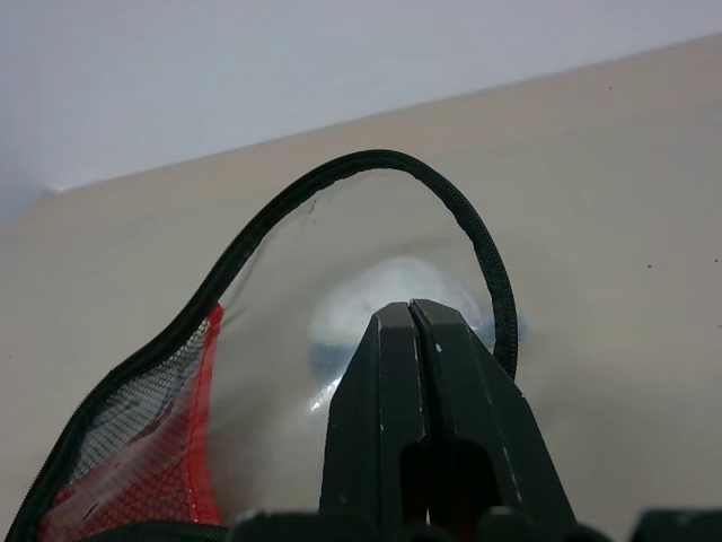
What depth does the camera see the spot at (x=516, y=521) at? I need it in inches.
Approximately 2.0 inches.
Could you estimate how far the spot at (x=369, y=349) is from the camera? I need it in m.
It's roughly 0.075 meters from the lens.
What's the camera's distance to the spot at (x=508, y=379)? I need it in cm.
About 6.9 centimeters.
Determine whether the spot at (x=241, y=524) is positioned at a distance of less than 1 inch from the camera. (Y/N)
N
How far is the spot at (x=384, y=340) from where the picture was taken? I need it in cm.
Its depth is about 7.5 centimeters.
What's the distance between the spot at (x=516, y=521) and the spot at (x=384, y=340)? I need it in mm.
32 millimeters
